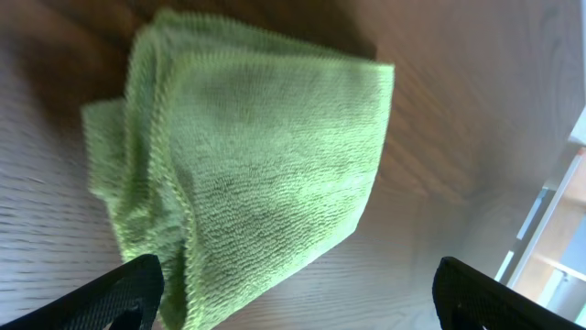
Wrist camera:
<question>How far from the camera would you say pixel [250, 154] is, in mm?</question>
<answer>The depth is 118 millimetres.</answer>
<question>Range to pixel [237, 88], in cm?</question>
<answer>I'd estimate 10.2 centimetres.</answer>
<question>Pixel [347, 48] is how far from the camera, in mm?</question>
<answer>185 millimetres.</answer>
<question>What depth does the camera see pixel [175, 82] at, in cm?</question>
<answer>8.7 centimetres.</answer>
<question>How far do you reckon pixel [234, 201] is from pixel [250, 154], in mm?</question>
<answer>~19 millimetres</answer>
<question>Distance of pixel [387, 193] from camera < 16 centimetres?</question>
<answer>no</answer>
